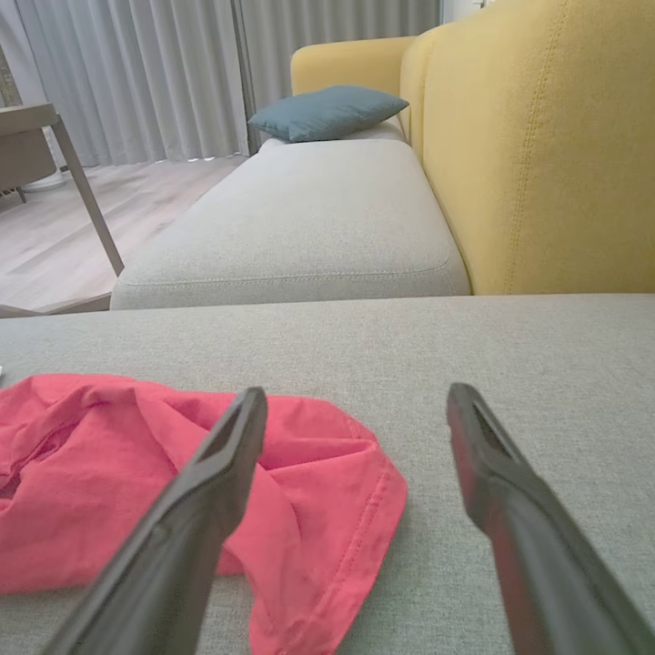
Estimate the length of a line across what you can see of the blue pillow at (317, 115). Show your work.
Physical size ~ 52.1 cm
Edge pixels: (262, 129), (397, 97)
Size in pixels = sqrt((397 - 262)**2 + (129 - 97)**2) = 139 px
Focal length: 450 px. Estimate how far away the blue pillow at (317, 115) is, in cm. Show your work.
Distance = focal length * physical size / size in pixels = 450 * 52.1 / 139 = 168.7 cm
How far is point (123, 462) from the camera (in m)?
0.238
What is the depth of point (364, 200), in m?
0.848
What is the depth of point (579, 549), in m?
0.066
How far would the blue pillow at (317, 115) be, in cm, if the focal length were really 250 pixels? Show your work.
Distance = focal length * physical size / size in pixels = 250 * 52.1 / 139 = 93.7 cm
